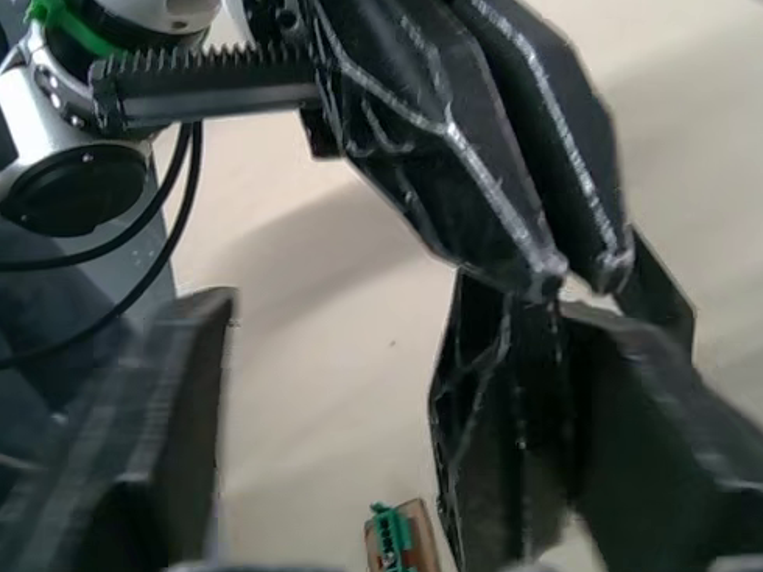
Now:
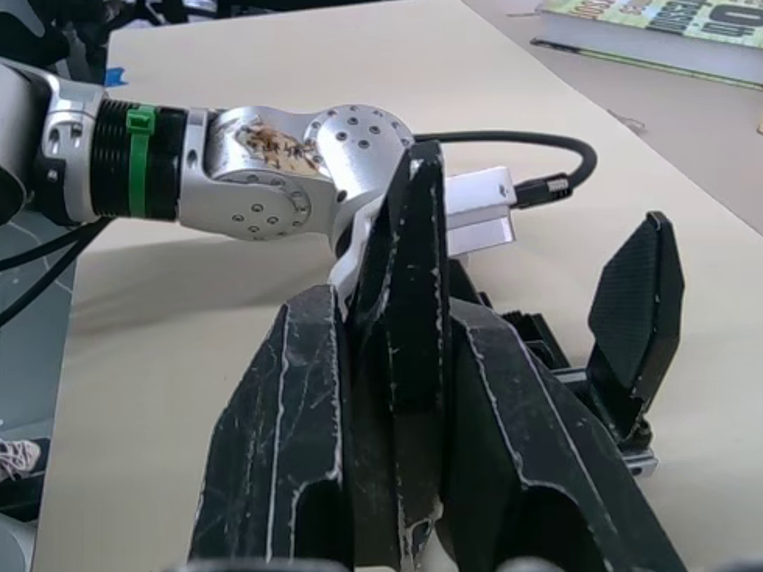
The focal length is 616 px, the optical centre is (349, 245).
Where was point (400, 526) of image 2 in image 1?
on the gripper
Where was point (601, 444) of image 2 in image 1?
on the gripper
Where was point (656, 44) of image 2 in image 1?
out of view
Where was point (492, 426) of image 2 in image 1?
on the gripper
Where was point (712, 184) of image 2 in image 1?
out of view
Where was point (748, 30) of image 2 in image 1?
out of view
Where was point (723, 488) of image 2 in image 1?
out of view
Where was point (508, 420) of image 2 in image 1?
on the gripper
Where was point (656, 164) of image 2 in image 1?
out of view
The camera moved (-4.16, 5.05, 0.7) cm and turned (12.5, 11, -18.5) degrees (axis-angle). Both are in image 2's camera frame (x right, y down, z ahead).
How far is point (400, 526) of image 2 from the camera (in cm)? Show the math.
In image 1: it moves with the camera, so can't triangulate
Estimated depth ≈ 7.7 cm
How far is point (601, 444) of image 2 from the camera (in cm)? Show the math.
In image 1: it moves with the camera, so can't triangulate
Estimated depth ≈ 6.2 cm
